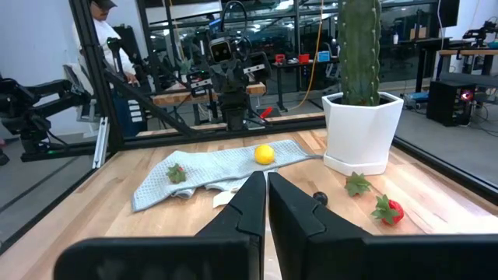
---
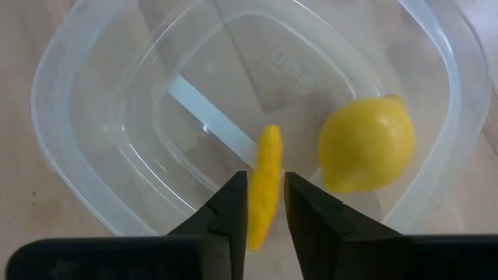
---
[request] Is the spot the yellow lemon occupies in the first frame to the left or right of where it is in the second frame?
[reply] left
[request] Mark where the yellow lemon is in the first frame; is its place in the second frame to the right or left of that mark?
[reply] right
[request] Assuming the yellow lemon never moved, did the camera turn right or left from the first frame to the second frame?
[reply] left
